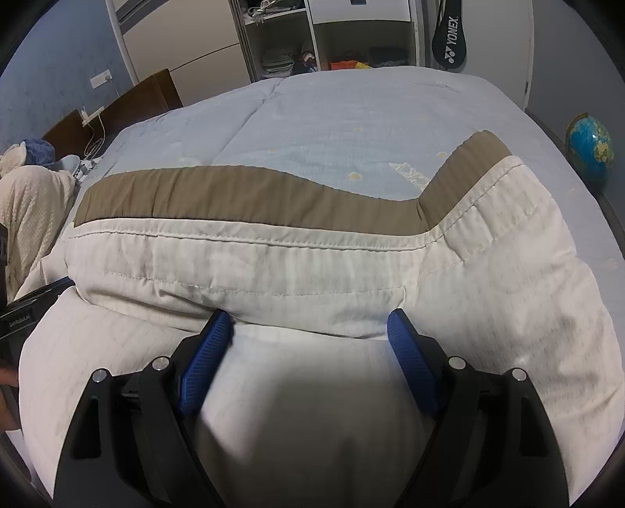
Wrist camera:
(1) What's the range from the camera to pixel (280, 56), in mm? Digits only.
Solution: 1162
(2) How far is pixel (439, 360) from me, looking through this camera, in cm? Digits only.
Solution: 7.4
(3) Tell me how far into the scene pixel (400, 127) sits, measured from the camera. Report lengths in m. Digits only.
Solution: 0.278
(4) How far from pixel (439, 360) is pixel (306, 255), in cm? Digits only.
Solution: 7.6
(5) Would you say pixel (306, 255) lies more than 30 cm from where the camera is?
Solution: no
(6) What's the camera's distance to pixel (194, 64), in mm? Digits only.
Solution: 953
